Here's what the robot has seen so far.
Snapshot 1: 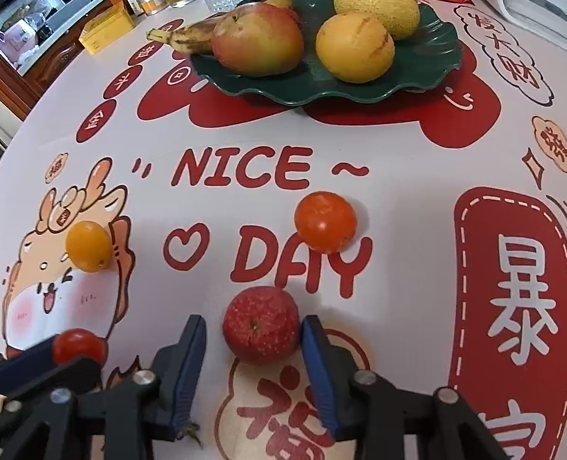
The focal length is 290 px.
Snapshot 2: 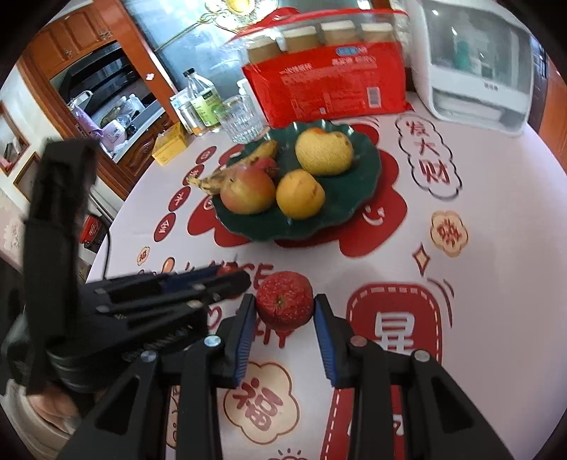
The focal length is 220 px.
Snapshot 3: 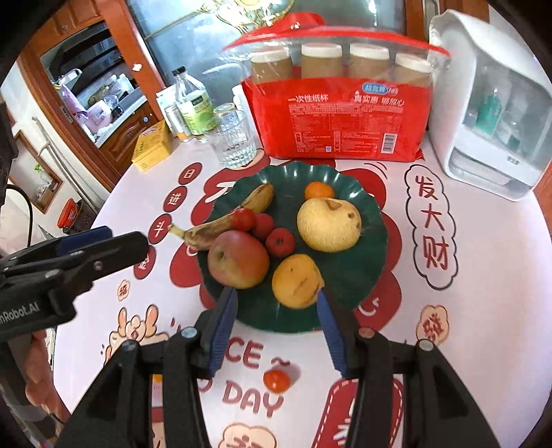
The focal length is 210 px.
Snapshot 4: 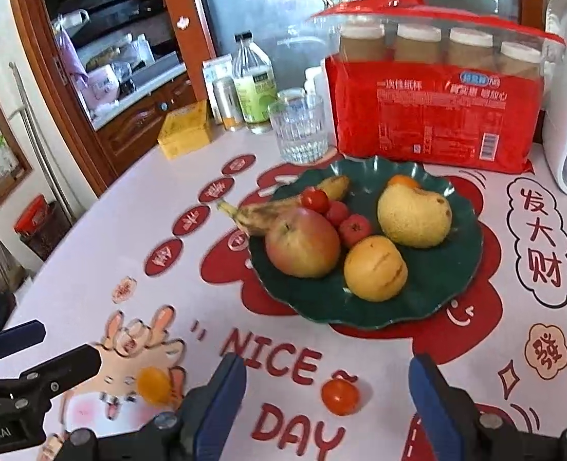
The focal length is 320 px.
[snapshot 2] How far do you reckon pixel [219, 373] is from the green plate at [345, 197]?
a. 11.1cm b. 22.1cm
b. 22.1cm
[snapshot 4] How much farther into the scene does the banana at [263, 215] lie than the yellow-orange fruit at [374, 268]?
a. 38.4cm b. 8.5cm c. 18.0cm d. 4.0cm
b. 8.5cm
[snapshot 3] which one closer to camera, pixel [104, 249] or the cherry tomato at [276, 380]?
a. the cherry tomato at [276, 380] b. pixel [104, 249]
b. pixel [104, 249]
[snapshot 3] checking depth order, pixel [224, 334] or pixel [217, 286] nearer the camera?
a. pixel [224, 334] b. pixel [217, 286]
a. pixel [224, 334]
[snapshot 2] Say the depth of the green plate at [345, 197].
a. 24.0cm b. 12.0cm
a. 24.0cm
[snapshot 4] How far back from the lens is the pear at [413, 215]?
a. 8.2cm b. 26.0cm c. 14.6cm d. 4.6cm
b. 26.0cm
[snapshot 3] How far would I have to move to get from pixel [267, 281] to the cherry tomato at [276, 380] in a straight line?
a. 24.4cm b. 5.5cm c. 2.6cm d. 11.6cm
d. 11.6cm
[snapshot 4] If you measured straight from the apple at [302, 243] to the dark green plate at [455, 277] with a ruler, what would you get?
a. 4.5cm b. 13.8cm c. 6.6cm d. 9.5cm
b. 13.8cm
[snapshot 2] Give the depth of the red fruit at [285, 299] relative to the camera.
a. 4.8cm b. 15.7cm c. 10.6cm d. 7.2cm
c. 10.6cm
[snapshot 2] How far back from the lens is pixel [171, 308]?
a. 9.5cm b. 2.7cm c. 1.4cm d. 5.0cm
a. 9.5cm
